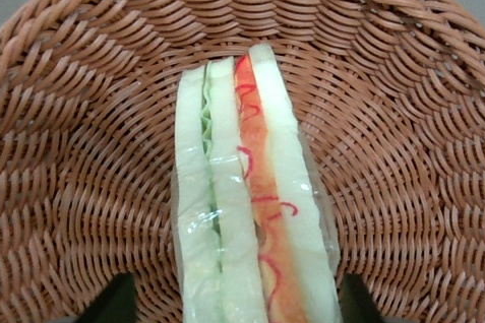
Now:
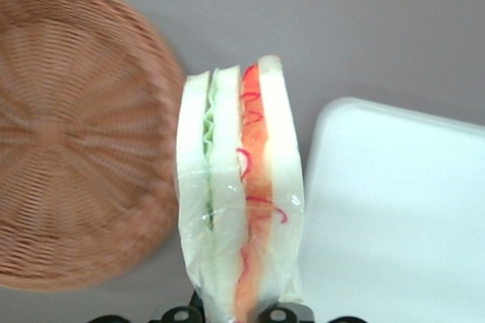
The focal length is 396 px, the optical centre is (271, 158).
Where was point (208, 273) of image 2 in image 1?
moved
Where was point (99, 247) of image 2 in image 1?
out of view
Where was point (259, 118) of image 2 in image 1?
moved
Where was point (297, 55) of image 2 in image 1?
out of view
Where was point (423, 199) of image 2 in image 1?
out of view
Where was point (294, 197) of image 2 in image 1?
moved
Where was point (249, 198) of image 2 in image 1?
moved
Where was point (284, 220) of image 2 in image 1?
moved
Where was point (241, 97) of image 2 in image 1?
moved
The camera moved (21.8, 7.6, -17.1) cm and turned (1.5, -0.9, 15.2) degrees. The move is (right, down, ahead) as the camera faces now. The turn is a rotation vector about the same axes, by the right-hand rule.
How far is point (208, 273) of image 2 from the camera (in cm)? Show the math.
Same point in image 1: it moved, so can't triangulate
Depth ≈ 12.6 cm
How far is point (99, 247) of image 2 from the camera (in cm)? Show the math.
Same point in image 1: out of view, so can't triangulate
Depth ≈ 39.1 cm
